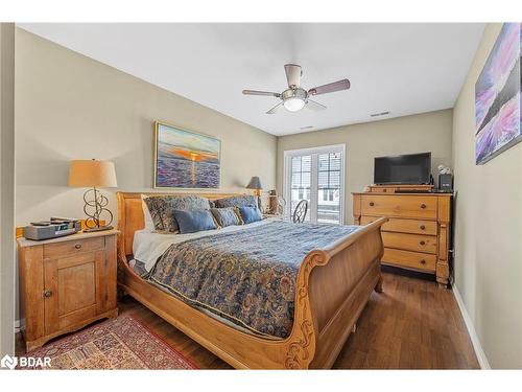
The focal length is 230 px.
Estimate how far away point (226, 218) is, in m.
2.881
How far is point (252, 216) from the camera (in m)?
3.180
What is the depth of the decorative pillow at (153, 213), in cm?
243.8
